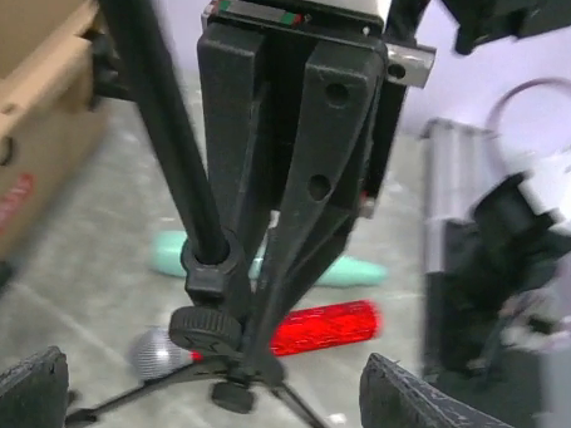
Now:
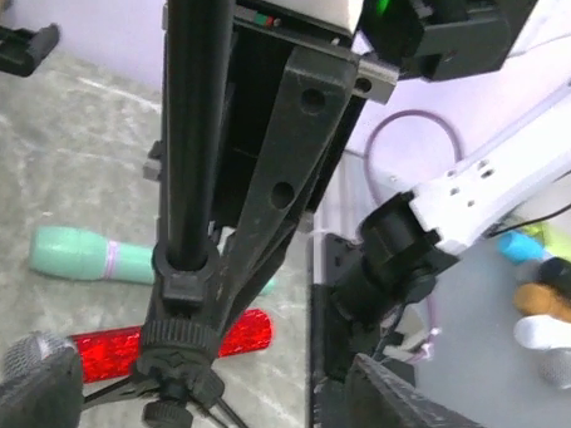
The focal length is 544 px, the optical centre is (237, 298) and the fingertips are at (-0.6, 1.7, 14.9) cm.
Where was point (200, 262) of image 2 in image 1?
[221, 256]
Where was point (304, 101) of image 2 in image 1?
[329, 95]
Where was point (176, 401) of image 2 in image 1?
[240, 382]
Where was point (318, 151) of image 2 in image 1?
[349, 142]
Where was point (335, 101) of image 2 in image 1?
[358, 92]
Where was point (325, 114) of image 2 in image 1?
[351, 106]
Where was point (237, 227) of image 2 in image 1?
[278, 221]
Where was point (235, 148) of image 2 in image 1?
[285, 144]
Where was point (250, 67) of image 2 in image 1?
[282, 65]
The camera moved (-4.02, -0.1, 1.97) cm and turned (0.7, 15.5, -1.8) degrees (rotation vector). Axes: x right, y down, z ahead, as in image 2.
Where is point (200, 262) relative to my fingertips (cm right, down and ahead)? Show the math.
Match in image 1: (221, 256)
Lens distortion: small
Corrected for the turn = (221, 256) rotated by (-0.7, -15.5, 1.8) degrees = (70, 258)
Disparity in x = 70 - 200 = -130 px
Pixels from centre = 70 - 237 = -167 px
Depth = (focal length · move right - pixels from centre · move ahead) / disparity = (544 · (-4.02) - (-167) · 1.97) / (-130) = (-2186.88 - (-328.99)) / (-130) = -1857.89 / (-130) = 14.3 cm
Right of the camera = (x - centre x) · depth / focal length = (200 - 237) · 14.3 / 544 = -1.0 cm
Down from the camera = (y - centre y) · depth / focal length = (262 - 298) · 14.3 / 544 = -0.9 cm
Offset = (right, down, depth) - fingertips = (-1.0, -0.9, 14.3) - (-0.6, 1.7, 14.9) = (-0.4, -2.6, -0.6) cm
Between the fingers? no
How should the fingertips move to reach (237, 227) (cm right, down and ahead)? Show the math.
Match in image 1: (278, 221)
Lens distortion: small
Corrected for the turn = (278, 221) rotated by (-0.7, -15.5, 1.8) degrees = (132, 226)
Disparity in x = 132 - 237 = -105 px
Pixels from centre = 132 - 237 = -105 px
Depth = (focal length · move right - pixels from centre · move ahead) / disparity = (544 · (-4.02) - (-105) · 1.97) / (-105) = (-2186.88 - (-206.85)) / (-105) = -1980.03 / (-105) = 18.9 cm
Right of the camera = (x - centre x) · depth / focal length = (237 - 237) · 18.9 / 544 = 0.0 cm
Down from the camera = (y - centre y) · depth / focal length = (227 - 298) · 18.9 / 544 = -2.5 cm
Offset = (right, down, depth) - fingertips = (0.0, -2.5, 18.9) - (-0.6, 1.7, 14.9) = (0.6, -4.2, 4.0) cm
Between the fingers? no
